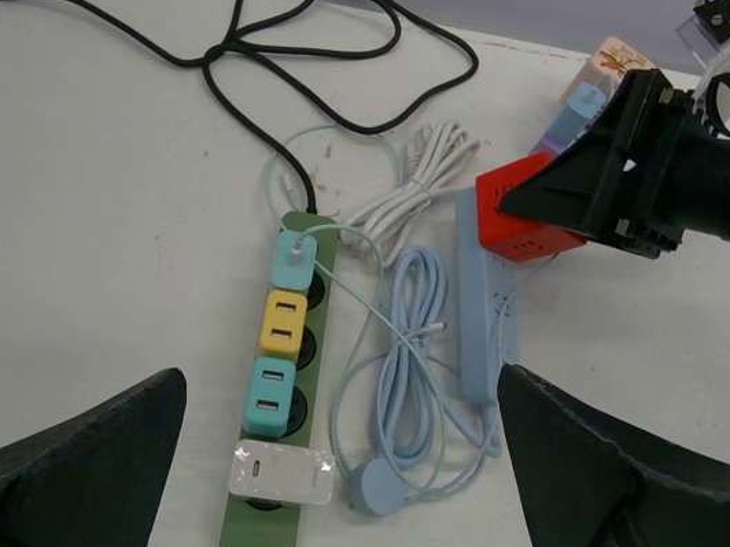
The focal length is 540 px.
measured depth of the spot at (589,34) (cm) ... 63.9
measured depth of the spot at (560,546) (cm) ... 10.2
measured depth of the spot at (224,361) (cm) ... 38.9
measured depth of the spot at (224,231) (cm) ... 43.5
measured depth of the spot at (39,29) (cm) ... 48.8
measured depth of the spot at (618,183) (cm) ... 31.7
